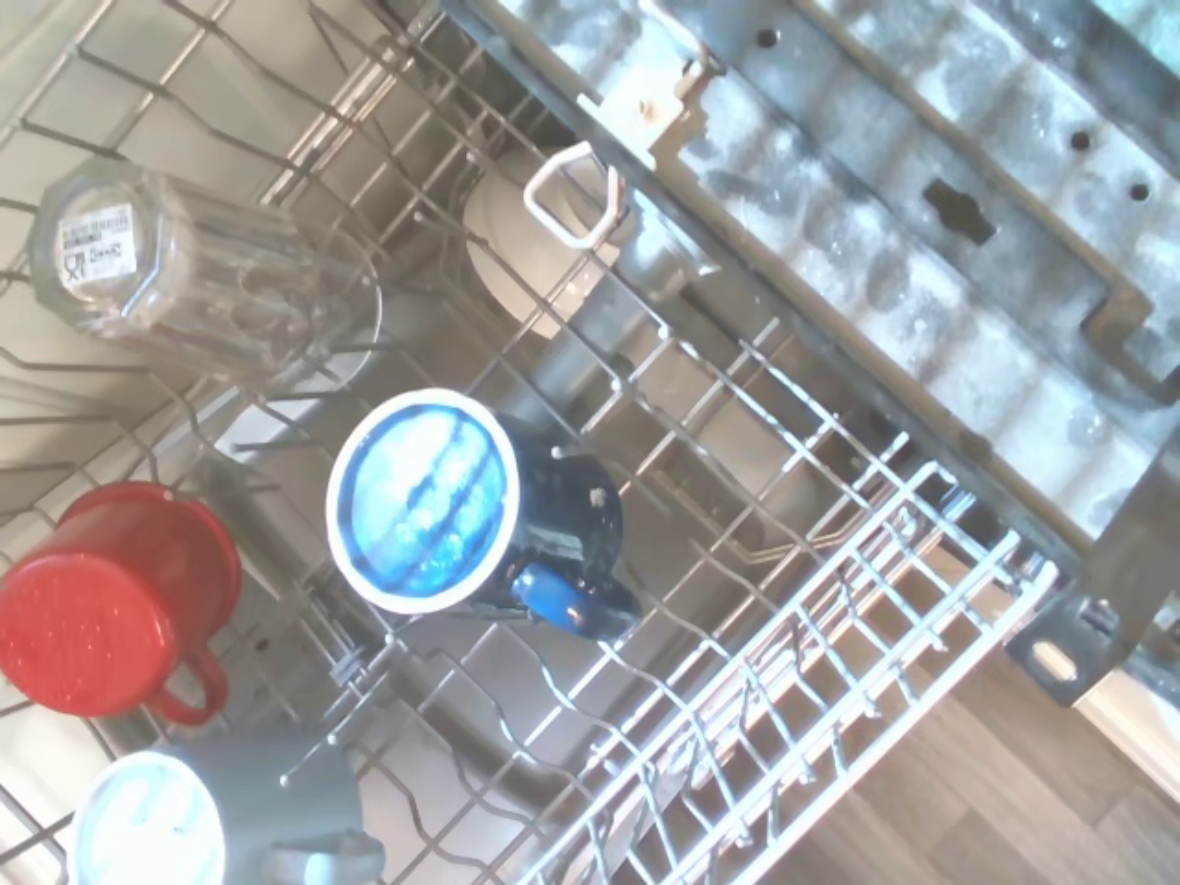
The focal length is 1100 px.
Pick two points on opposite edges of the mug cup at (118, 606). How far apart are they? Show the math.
Real size ≈ 11.2 cm
Edge pixels: (110, 714), (128, 482)
Size in pixels = √((128 − 110)² + (714 − 482)²) = 233 px
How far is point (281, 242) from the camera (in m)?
0.473
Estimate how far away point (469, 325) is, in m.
0.550
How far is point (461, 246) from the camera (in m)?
0.553
